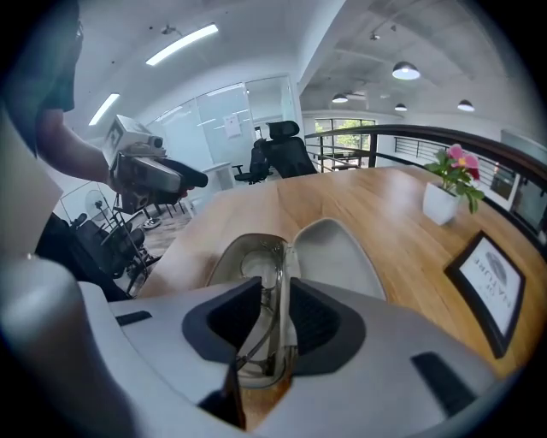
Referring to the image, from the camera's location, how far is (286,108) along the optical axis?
2.500 metres

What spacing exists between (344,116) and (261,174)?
4873 mm

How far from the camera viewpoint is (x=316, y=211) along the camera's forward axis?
266mm

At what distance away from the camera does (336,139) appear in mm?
4734

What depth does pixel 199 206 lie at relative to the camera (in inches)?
82.53

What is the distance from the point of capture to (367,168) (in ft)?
1.530

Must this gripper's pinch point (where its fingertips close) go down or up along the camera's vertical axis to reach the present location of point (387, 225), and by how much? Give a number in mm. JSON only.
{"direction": "up", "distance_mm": 37}

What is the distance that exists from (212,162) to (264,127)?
175.5 cm

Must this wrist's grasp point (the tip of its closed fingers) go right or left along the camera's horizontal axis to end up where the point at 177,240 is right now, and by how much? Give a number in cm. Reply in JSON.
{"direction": "left", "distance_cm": 23.0}

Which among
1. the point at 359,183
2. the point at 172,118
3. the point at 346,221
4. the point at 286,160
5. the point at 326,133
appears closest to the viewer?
the point at 346,221

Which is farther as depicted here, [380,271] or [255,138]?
[255,138]

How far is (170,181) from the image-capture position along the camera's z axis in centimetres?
13.4

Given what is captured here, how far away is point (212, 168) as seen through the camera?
1902 millimetres

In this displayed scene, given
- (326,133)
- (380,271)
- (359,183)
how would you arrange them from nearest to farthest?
(380,271) → (359,183) → (326,133)

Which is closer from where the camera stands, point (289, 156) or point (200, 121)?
point (289, 156)

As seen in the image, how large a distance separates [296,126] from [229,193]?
1042mm

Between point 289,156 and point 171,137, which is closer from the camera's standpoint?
point 289,156

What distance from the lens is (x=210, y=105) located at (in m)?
2.104

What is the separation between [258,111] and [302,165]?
2.873 meters

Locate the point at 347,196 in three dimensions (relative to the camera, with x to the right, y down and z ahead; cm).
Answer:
(17.9, -5.0, 29.9)

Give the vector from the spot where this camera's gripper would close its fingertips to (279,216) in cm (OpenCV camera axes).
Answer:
(1.5, -5.2, 16.7)

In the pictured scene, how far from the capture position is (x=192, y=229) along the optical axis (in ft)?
0.965

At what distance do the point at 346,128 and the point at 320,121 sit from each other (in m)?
4.465

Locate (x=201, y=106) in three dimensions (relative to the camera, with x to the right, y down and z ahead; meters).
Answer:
(-1.636, -2.402, 2.082)

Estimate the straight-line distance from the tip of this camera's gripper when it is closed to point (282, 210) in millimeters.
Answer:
203

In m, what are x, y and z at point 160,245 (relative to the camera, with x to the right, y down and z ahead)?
(-1.808, 0.465, 1.594)

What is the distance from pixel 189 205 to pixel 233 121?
6.515 feet
